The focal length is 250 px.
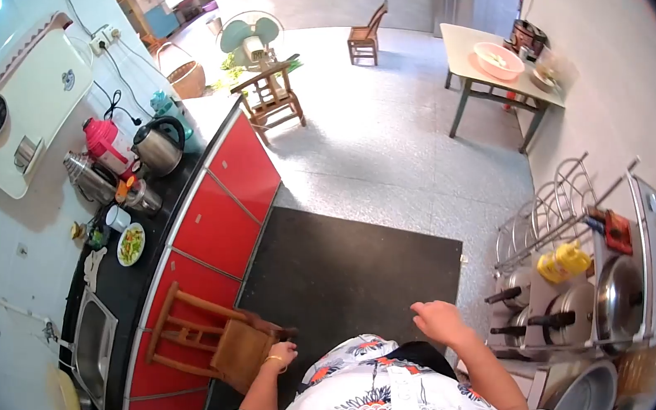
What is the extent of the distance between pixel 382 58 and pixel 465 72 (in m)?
1.098

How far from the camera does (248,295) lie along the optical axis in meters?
1.266

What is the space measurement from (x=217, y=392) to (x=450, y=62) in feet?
7.227

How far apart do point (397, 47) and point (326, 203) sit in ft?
5.687

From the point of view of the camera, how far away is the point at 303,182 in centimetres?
152.8

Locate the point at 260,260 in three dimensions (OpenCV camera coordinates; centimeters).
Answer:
(-36.3, 30.2, 131.6)

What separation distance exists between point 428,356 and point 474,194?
1.200 m

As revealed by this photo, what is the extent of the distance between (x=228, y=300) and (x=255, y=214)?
1.540ft

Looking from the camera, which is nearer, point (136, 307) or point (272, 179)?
point (136, 307)

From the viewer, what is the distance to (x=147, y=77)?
0.879 m

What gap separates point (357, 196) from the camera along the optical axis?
4.791ft

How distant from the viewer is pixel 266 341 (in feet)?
3.037

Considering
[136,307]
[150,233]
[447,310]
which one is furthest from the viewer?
[150,233]

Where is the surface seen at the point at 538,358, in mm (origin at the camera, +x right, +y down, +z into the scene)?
(897, 638, 633)

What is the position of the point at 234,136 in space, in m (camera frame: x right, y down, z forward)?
(-0.412, -0.303, 1.040)

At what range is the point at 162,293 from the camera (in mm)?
741

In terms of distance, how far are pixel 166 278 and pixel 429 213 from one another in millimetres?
1318

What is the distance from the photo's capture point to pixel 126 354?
1.746 feet

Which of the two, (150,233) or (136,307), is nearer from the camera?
(136,307)

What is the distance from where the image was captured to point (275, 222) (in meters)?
1.437

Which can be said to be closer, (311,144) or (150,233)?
(150,233)

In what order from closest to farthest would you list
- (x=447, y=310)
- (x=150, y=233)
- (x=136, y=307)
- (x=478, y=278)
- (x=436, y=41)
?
(x=447, y=310), (x=136, y=307), (x=150, y=233), (x=478, y=278), (x=436, y=41)

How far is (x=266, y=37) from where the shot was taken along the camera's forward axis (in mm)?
1171
